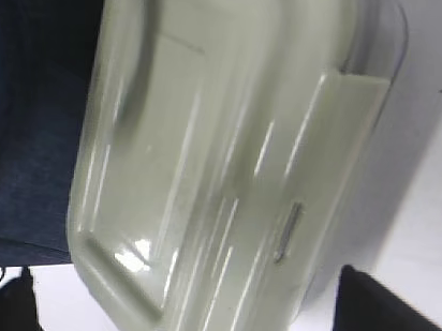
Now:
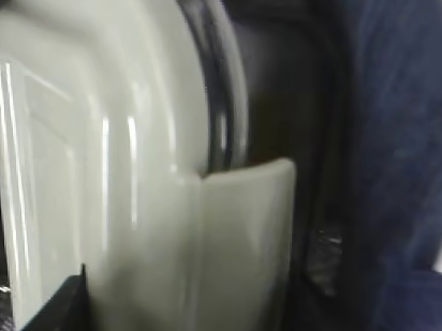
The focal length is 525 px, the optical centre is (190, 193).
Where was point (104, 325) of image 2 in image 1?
moved
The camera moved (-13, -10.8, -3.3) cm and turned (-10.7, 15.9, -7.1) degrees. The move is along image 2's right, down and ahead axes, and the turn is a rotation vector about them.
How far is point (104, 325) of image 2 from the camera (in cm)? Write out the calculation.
In image 1: it moved, so can't triangulate
Estimated depth ≈ 10.3 cm
